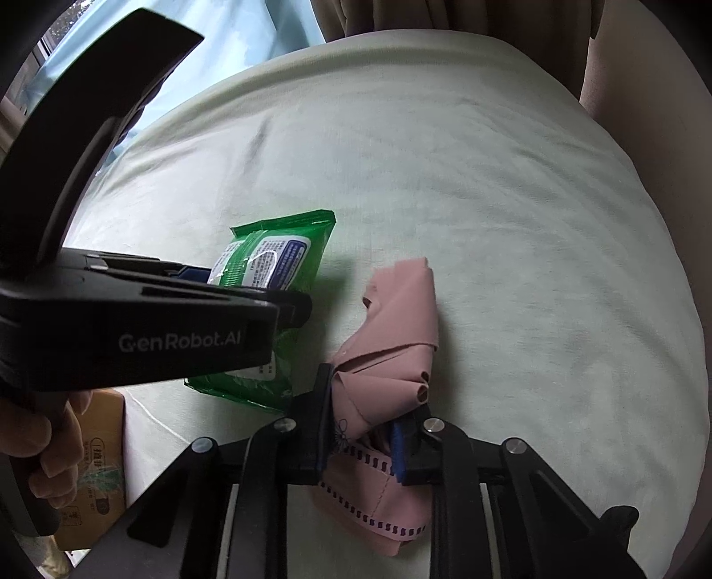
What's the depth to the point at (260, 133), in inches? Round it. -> 10
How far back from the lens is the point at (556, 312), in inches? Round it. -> 5
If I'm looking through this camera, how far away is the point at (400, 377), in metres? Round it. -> 0.09
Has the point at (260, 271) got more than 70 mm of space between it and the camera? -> Yes.
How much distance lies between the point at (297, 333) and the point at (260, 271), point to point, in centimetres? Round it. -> 4
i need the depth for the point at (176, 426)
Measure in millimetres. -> 153
